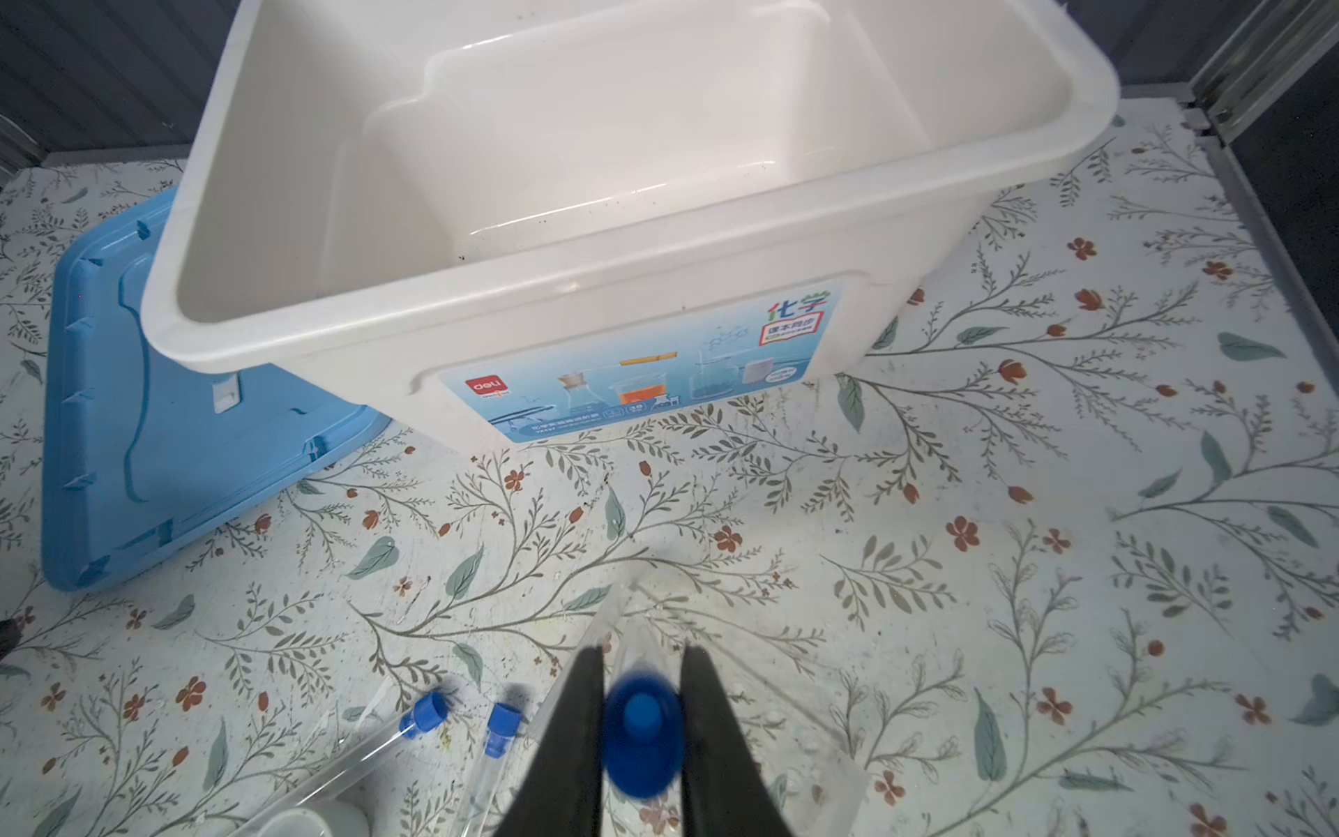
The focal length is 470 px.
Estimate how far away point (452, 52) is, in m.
0.28
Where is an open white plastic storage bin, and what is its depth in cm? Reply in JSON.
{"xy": [347, 340], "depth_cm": 14.9}
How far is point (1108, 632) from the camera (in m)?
0.23
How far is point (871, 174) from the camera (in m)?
0.14
